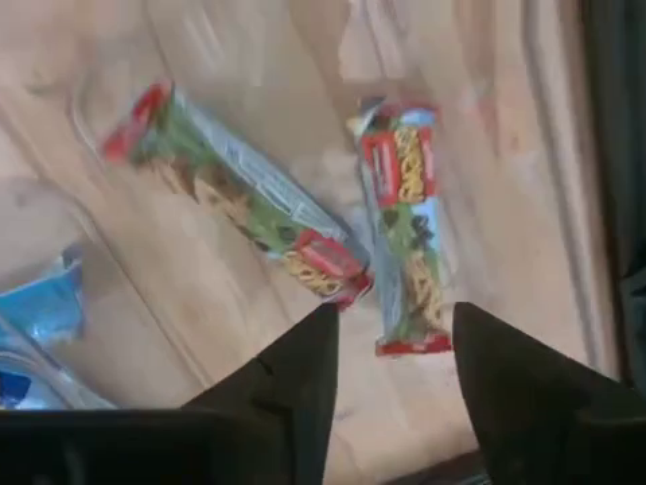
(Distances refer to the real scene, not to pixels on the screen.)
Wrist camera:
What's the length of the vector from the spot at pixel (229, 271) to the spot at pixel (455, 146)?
~12.6 cm

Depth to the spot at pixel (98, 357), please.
~23.9 cm

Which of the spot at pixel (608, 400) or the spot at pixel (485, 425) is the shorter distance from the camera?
The spot at pixel (608, 400)

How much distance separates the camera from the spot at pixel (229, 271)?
~22.2 cm

